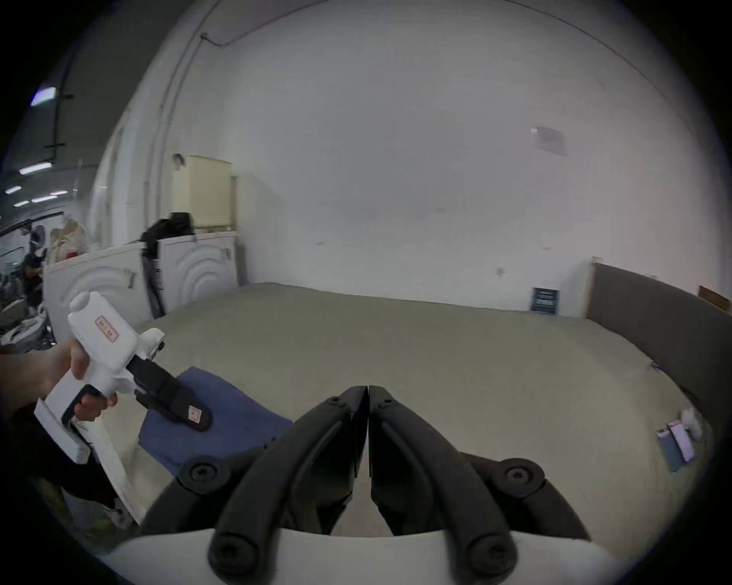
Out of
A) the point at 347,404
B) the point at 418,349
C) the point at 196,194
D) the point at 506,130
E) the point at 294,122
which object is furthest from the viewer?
the point at 294,122

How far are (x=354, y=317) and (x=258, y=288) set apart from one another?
75.8 centimetres

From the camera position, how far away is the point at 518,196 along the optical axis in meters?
0.83

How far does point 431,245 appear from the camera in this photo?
103.1 centimetres

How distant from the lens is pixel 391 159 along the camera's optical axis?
98.5 cm

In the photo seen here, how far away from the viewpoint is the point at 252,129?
116.9 centimetres

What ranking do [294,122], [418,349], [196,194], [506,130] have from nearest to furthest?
[418,349]
[506,130]
[196,194]
[294,122]

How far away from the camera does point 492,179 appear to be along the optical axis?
857mm

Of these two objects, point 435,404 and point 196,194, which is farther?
point 196,194

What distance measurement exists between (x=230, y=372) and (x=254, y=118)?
1.75 meters

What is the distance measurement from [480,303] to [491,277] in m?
0.14

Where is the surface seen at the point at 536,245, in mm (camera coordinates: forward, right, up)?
(854, 856, 242)

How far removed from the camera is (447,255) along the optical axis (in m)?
1.02

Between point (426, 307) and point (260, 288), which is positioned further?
point (260, 288)

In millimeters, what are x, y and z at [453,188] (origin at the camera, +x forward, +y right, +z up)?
(932, 430, 514)

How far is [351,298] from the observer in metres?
1.10

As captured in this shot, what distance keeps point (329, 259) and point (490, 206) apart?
91.0 cm

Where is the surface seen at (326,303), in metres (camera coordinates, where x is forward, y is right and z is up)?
(1.010, -0.187, -0.048)

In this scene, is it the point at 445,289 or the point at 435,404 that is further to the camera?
the point at 445,289

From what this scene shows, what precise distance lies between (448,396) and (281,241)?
1.27 meters

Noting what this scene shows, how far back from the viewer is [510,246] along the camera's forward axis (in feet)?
2.97

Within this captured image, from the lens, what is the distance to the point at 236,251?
1176 mm

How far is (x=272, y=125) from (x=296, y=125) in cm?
22.6
